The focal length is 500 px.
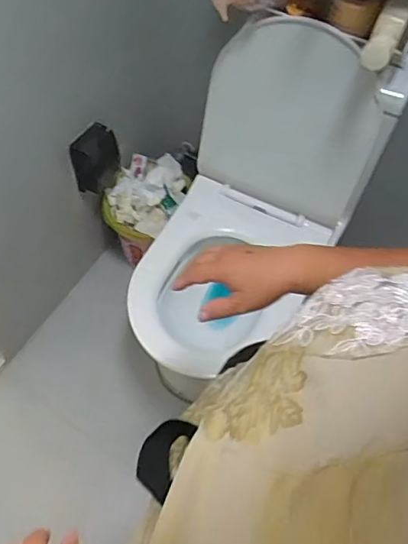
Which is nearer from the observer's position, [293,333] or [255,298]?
[293,333]

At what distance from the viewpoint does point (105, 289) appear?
5.067 ft

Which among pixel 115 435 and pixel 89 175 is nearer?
pixel 89 175

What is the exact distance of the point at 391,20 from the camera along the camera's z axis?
0.779 metres

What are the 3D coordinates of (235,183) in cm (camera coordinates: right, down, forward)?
(8.0, -22.3, 124.1)

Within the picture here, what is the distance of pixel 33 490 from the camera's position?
143.3 cm

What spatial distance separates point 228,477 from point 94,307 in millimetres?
1295

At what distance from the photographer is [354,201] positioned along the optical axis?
115.9 cm

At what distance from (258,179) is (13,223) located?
2.171 ft

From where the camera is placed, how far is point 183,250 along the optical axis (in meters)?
1.215

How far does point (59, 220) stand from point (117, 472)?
744 mm

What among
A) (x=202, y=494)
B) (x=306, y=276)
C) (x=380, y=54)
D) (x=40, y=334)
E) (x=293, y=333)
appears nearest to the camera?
(x=202, y=494)

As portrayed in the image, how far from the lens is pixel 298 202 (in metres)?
1.246

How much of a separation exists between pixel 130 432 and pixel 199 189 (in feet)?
2.467

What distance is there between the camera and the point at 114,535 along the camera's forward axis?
1.434 metres

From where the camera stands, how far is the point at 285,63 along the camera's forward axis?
1.002 metres

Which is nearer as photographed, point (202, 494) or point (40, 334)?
point (202, 494)

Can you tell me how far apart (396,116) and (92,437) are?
116.8 centimetres

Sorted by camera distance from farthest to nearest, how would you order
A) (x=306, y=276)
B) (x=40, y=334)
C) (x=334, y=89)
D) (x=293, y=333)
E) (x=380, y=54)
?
(x=40, y=334)
(x=334, y=89)
(x=380, y=54)
(x=306, y=276)
(x=293, y=333)

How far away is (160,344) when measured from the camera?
1033 mm

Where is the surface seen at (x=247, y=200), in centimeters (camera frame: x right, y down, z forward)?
(10.8, -17.7, 121.7)

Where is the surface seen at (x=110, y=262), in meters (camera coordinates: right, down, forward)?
(-0.292, -0.031, 1.544)

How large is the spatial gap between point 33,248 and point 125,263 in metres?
0.295
